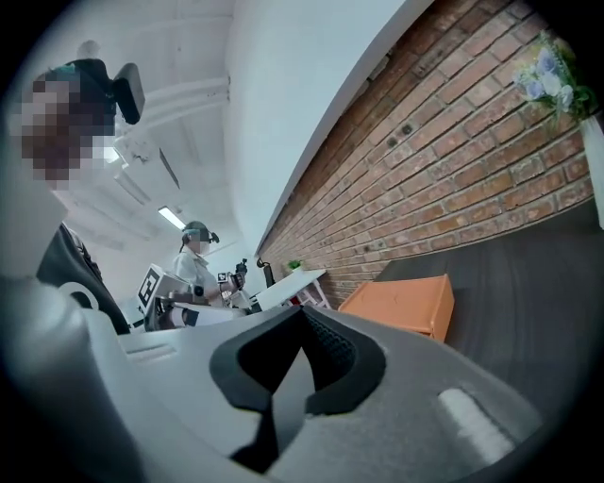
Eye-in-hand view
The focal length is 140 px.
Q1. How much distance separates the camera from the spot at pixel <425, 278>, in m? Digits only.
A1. 0.260

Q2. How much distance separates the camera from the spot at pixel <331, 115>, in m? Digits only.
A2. 0.457

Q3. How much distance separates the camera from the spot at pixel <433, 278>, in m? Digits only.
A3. 0.241

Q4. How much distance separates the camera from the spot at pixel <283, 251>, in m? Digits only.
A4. 1.922

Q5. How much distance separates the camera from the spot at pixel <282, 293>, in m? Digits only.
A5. 1.139

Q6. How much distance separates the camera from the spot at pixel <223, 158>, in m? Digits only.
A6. 2.214

